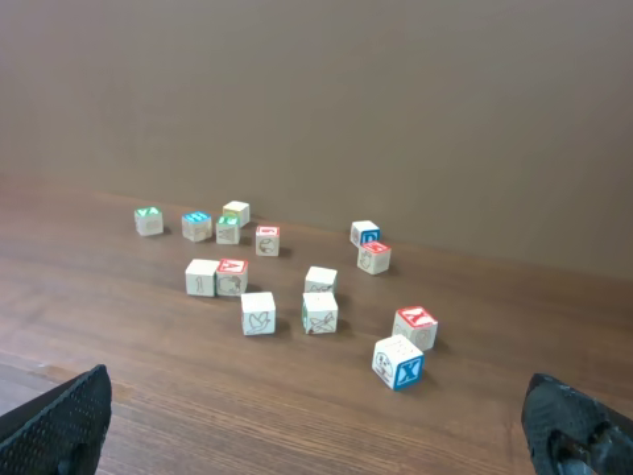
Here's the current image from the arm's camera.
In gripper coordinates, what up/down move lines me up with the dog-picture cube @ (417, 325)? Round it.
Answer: 7 inches down
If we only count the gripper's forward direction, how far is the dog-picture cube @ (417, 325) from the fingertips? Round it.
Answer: 10 inches
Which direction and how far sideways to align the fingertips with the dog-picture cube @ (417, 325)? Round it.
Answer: 4 inches to the right
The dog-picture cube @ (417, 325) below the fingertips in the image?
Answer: no
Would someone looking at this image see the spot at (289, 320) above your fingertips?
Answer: yes
